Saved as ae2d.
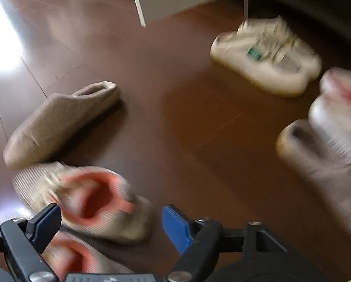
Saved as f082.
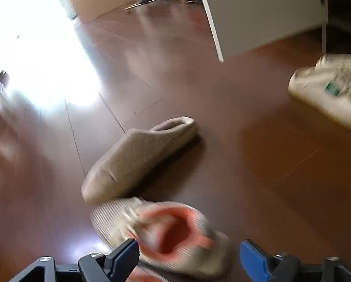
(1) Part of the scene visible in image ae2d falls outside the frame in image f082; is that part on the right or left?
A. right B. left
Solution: A
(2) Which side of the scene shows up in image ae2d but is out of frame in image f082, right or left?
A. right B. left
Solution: A
